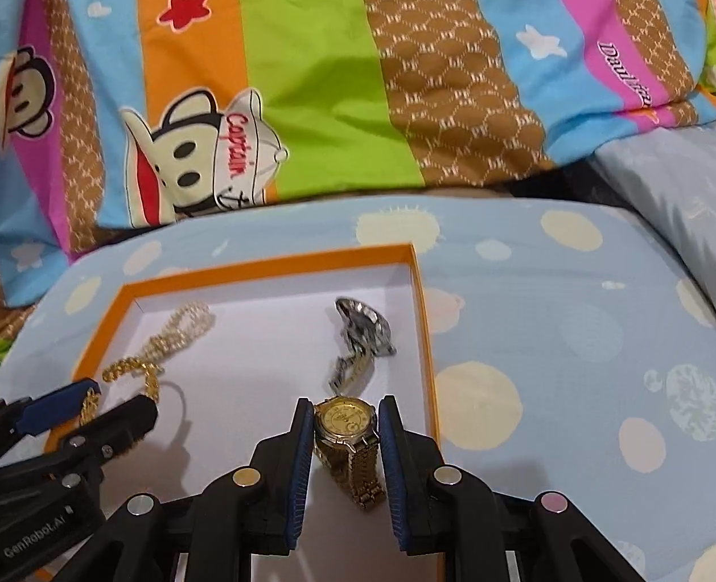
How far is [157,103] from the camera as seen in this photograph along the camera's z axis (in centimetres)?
32.5

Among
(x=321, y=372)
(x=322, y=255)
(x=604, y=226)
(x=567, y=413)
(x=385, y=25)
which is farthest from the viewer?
(x=385, y=25)

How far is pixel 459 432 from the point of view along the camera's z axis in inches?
5.60

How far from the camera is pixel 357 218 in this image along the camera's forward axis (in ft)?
0.903

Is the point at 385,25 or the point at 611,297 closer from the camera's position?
the point at 611,297

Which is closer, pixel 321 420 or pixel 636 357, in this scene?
pixel 321 420

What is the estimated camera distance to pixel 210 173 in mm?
355

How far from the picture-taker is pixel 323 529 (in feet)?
0.390

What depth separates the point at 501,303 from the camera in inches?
7.54

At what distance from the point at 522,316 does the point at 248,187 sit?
299mm

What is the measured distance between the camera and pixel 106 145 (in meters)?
0.363

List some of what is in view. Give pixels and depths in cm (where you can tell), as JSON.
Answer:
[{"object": "pale blue pillow", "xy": [715, 213]}, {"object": "gold watch", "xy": [345, 421], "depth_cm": 11.4}]

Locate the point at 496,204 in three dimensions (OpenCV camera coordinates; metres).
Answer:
(0.113, -0.073, 0.268)

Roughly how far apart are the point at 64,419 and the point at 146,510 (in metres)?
0.138

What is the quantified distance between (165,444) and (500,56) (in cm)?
46.8

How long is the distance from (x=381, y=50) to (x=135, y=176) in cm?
32.6

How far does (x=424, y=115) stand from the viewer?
32.3 cm

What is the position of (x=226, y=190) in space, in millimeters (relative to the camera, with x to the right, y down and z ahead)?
(-141, -111, 355)
